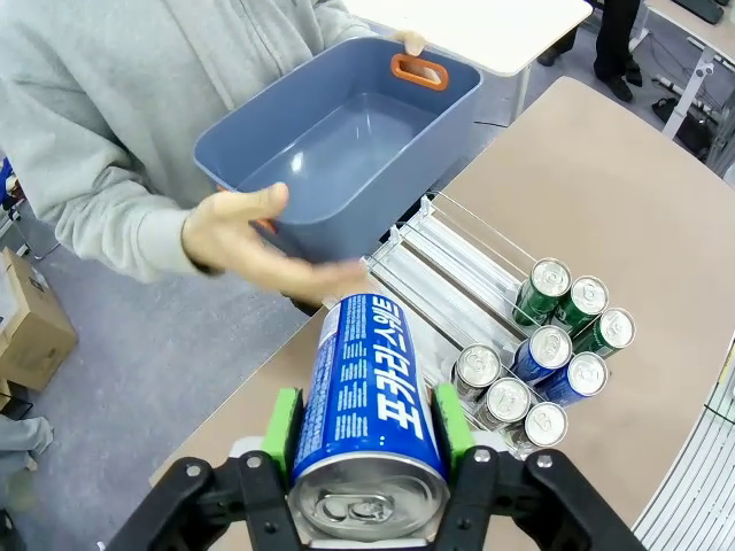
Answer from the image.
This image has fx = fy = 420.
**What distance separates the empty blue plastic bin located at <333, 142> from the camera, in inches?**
21.3 inches.

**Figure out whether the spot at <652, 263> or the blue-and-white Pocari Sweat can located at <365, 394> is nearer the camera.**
The blue-and-white Pocari Sweat can located at <365, 394>.

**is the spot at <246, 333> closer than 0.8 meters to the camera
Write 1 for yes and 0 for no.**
0

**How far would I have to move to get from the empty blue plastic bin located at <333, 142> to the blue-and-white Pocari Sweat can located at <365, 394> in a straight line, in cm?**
47.5 centimeters.

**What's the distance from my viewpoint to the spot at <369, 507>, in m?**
0.105 meters.

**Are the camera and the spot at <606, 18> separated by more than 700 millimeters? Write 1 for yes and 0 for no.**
1

